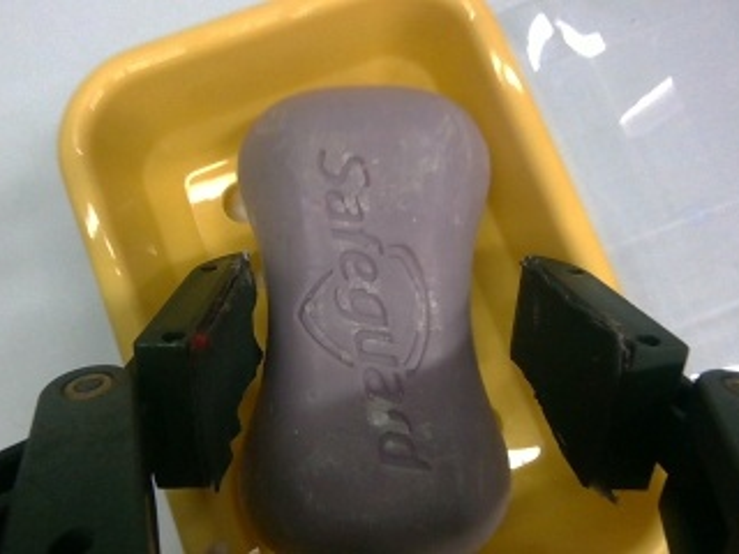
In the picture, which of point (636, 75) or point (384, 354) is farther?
point (636, 75)

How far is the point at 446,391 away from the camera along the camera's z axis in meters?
0.079

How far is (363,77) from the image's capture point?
123 millimetres

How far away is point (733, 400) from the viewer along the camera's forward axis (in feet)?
0.208

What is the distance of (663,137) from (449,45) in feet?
0.237

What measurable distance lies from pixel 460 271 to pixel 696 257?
90 millimetres

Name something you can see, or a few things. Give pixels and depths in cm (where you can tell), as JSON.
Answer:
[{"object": "yellow soap dish", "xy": [116, 148], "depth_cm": 10.4}, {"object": "clear lid", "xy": [682, 174]}, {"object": "purple soap bar", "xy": [370, 312], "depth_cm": 8.0}]

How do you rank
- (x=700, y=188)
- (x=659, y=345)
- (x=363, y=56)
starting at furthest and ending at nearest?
(x=700, y=188), (x=363, y=56), (x=659, y=345)

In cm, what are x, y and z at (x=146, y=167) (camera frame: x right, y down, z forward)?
(-5.3, -2.6, 11.5)

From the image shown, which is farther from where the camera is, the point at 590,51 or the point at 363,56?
the point at 590,51

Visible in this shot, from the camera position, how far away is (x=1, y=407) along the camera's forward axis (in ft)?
0.404

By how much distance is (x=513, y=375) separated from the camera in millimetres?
123

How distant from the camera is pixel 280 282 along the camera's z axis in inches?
3.24

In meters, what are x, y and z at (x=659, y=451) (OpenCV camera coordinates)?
(0.040, 0.024, 0.071)

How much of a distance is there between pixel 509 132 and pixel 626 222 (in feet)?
0.182

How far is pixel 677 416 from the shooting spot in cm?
6.8

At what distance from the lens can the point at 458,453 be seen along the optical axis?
77 millimetres

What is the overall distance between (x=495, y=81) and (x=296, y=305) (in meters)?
0.061
